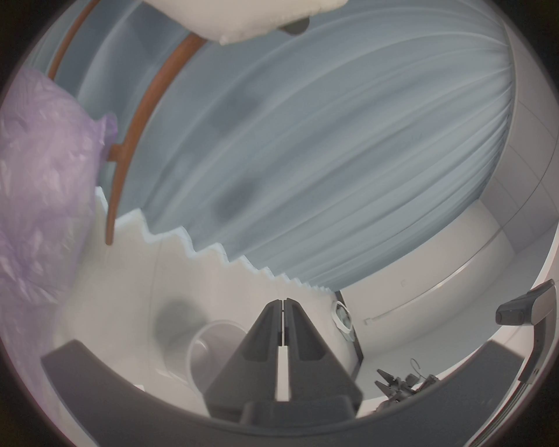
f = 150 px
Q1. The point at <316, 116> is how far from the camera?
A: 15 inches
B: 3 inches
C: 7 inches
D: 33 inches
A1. A

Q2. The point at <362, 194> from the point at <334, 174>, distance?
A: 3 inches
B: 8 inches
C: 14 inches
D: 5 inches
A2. B

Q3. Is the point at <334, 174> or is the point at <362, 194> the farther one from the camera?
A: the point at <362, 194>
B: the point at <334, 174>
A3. A

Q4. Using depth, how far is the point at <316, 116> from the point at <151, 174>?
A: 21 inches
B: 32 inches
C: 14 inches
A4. A

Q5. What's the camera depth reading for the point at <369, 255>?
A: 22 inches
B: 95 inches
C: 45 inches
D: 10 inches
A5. C

